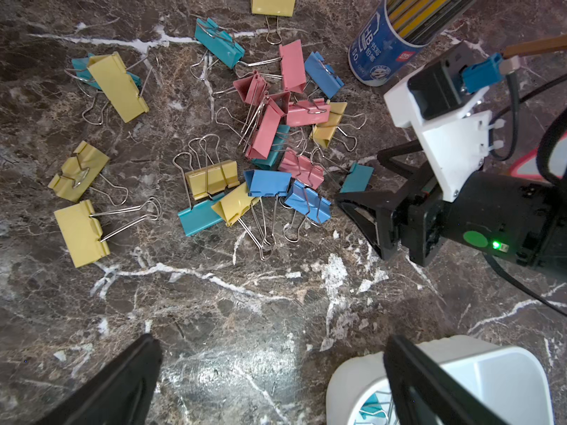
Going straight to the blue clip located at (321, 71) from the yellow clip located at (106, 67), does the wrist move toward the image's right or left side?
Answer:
Right.
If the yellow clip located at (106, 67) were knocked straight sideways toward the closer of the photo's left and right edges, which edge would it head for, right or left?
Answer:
Left.
